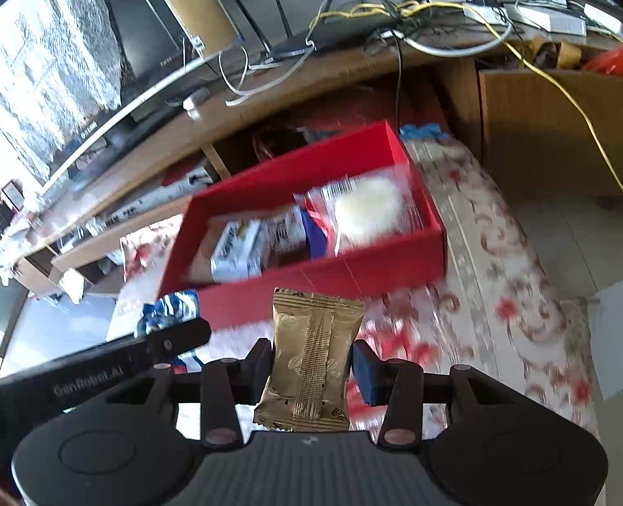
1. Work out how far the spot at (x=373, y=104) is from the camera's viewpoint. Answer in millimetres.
The depth is 446 mm.
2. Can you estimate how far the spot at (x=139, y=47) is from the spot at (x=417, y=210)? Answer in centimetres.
63.3 cm
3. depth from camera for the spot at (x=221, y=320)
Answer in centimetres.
I'd say 30.2 cm.
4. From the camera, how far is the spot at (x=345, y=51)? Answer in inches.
Roughly 15.4 in.
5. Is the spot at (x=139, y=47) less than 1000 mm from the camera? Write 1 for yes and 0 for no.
1
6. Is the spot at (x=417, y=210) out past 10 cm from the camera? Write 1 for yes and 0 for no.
1
